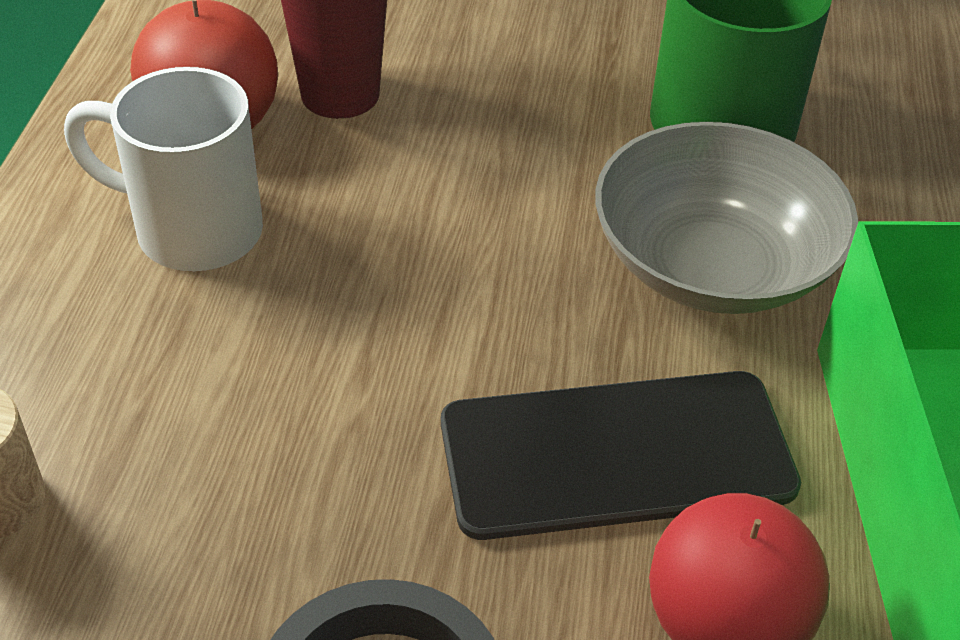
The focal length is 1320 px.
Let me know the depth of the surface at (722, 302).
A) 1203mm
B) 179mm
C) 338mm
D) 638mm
D
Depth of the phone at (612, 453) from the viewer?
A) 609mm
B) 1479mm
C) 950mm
A
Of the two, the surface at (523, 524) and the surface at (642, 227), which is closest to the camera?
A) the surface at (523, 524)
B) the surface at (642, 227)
A
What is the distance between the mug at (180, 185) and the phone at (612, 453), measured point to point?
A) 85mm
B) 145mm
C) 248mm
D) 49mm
C
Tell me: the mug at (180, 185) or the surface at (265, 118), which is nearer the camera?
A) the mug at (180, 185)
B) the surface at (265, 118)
A
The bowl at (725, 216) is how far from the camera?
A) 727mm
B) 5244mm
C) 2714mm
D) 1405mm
A
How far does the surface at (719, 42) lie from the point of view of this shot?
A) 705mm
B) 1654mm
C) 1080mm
A
